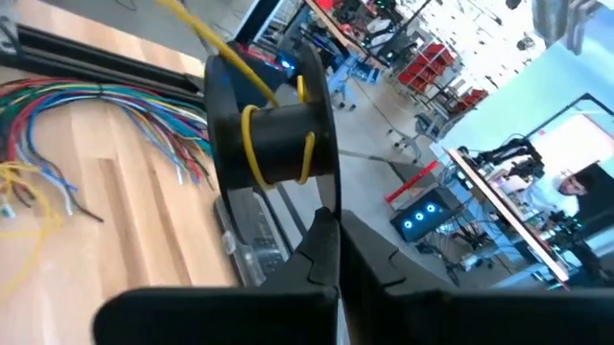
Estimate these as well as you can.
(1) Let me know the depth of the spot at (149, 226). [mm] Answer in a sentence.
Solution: The spot at (149, 226) has a depth from the camera of 359 mm.
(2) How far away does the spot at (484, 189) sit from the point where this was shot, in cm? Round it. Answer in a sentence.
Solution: From the viewpoint of this photo, the spot at (484, 189) is 245 cm away.
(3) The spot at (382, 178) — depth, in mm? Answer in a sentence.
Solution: The camera sees the spot at (382, 178) at a depth of 3295 mm.
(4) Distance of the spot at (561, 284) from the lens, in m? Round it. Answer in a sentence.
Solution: The spot at (561, 284) lies at roughly 2.24 m from the camera.
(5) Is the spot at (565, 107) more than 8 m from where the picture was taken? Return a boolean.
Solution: False
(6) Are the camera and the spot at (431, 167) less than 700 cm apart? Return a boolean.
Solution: True
